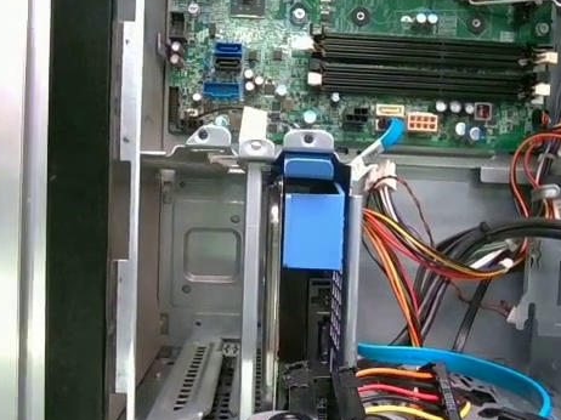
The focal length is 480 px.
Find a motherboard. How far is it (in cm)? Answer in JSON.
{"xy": [333, 21], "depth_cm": 30.8}
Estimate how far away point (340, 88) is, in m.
0.304
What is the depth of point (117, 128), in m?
0.155
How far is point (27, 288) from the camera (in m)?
0.326
